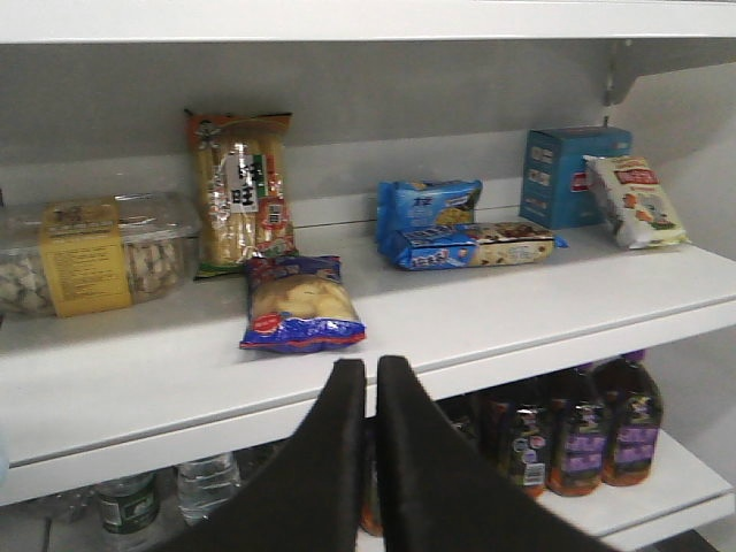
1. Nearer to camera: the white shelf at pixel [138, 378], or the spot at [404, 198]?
white shelf at pixel [138, 378]
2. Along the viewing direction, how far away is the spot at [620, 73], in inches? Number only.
35.1
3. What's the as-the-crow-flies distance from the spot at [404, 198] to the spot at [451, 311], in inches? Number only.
8.3
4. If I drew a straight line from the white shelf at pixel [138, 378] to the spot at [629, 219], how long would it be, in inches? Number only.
25.4
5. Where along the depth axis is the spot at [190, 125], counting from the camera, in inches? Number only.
26.8
